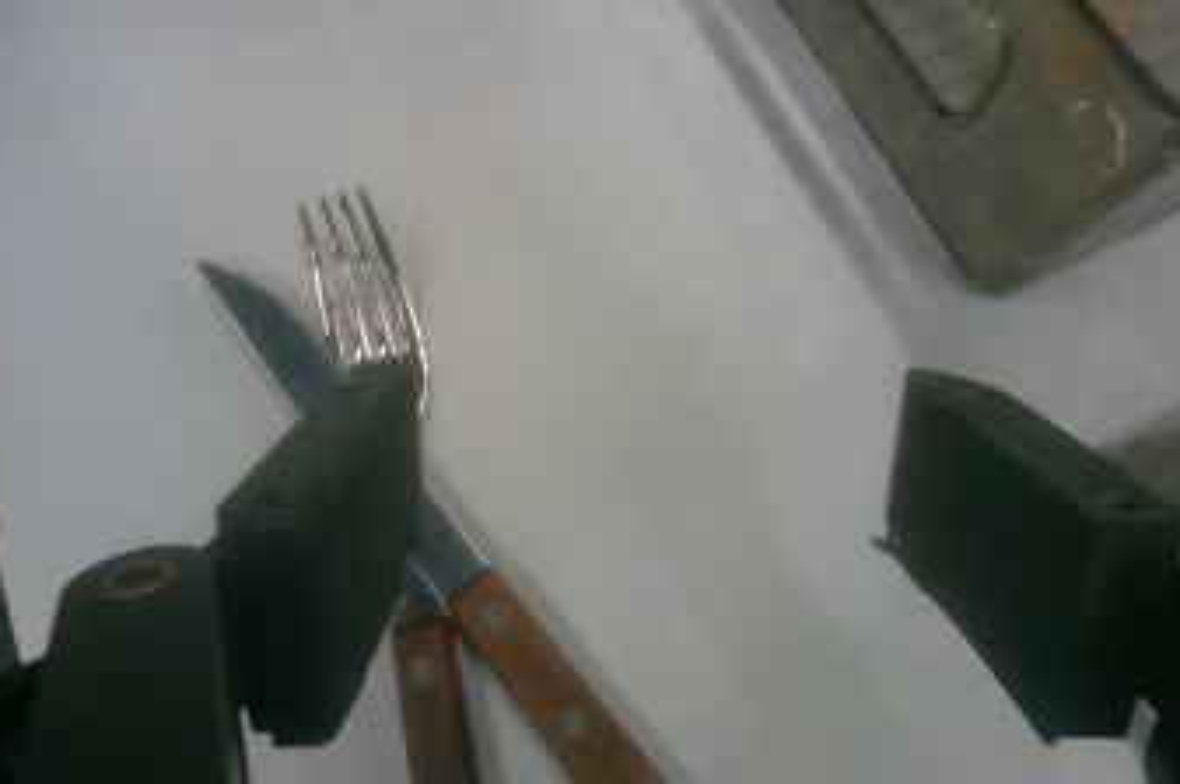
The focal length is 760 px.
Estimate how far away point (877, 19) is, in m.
0.186
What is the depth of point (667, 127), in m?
0.216
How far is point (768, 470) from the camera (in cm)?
18.7
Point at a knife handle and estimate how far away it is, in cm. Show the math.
Position in the image: (590, 743)
Endpoints: (527, 712), (577, 673)
Span in the image = sqrt((577 - 527)^2 + (712 - 673)^2) = 63 px
Actual span ≈ 1.3 cm
Distance from the camera = focal length * actual span / span in the image = 760 * 1.3 / 63 = 15.7 cm
